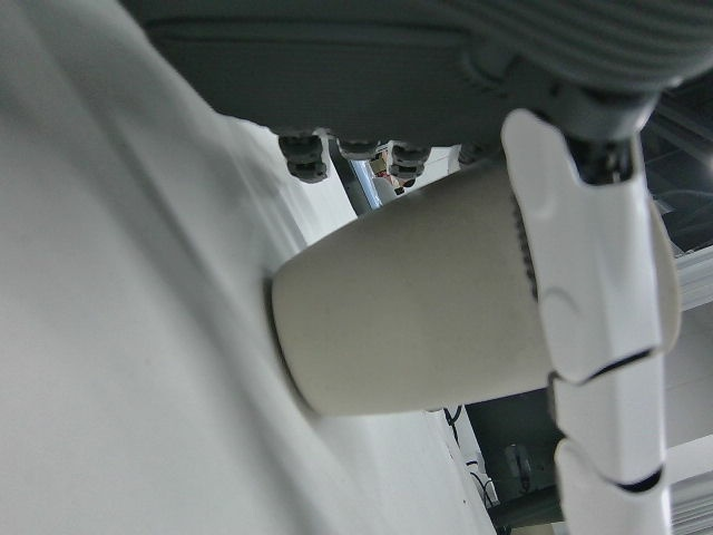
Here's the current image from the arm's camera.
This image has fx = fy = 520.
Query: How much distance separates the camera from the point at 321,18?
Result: 0.071 m.
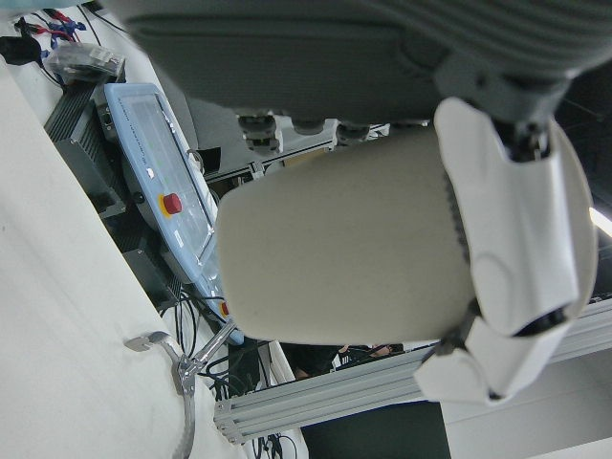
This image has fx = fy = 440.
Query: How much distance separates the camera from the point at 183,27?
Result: 0.074 m.
